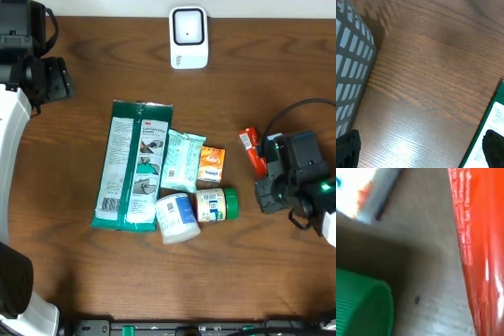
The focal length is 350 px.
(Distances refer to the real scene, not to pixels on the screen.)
(1) Let me check the distance from pixel (x=464, y=316) to pixel (x=364, y=207). Tell me briefly.
Solution: Somewhere around 7.2 cm.
(2) Depth of pixel (x=463, y=322) from the viewer? Tell me briefly.
Solution: 18.0 cm.
(3) How far off is pixel (x=406, y=189) from pixel (x=384, y=315)? Answer in a sentence.
Solution: It's about 6.6 cm.
(4) What's the camera depth reading for pixel (x=406, y=189)? Tell me briefly.
Solution: Estimated at 18.9 cm.
(5) Camera distance of pixel (x=399, y=293)? Answer in a sentence.
Solution: The camera is 18.9 cm from pixel (x=399, y=293).
